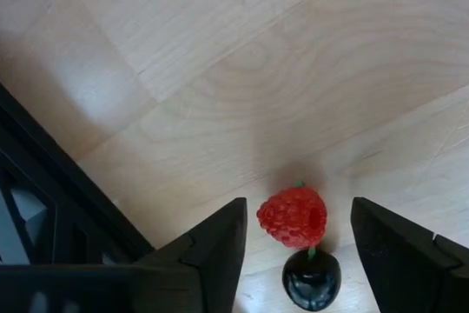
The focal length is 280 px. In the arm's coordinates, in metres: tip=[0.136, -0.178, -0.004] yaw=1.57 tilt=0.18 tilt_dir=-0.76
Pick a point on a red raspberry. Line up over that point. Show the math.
Red raspberry: pixel (292, 216)
Where the gripper would land: (292, 208)
Offset right in the image ≈ 0.000 m
Offset up in the image ≈ 0.002 m
Image right, in the arm's axes = (cos(yaw), sin(yaw)) = (cos(1.57), sin(1.57)) = (0.001, 1.000)
Image up, in the arm's axes = (-sin(yaw), cos(yaw)) = (-1.000, 0.001)
Move = offset right * image right + offset up * image up = 0.000 * (0.001, 1.000) + 0.002 * (-1.000, 0.001) = (-0.002, 0.000) m
Target = tip + move = (0.136, -0.178) + (-0.002, 0.000) = (0.134, -0.178) m
Distance to move = sqrt((-0.002)^2 + 0.000^2) = 0.002 m
Lined up to begin with (within 0.02 m)? 0.002 < 0.02, so yes
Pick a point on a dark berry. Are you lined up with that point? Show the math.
Dark berry: pixel (312, 278)
Where the gripper would land: (292, 208)
Offset right in the image ≈ 0.009 m
Offset up in the image ≈ -0.030 m
Image right, in the arm's axes = (cos(yaw), sin(yaw)) = (cos(1.57), sin(1.57)) = (0.001, 1.000)
Image up, in the arm's axes = (-sin(yaw), cos(yaw)) = (-1.000, 0.001)
Move = offset right * image right + offset up * image up = 0.009 * (0.001, 1.000) + (-0.030) * (-1.000, 0.001) = (0.030, 0.009) m
Target = tip + move = (0.136, -0.178) + (0.030, 0.009) = (0.166, -0.169) m
Distance to move = sqrt(0.030^2 + 0.009^2) = 0.031 m
Lined up (within 0.02 m)? 0.031 >= 0.02, so no
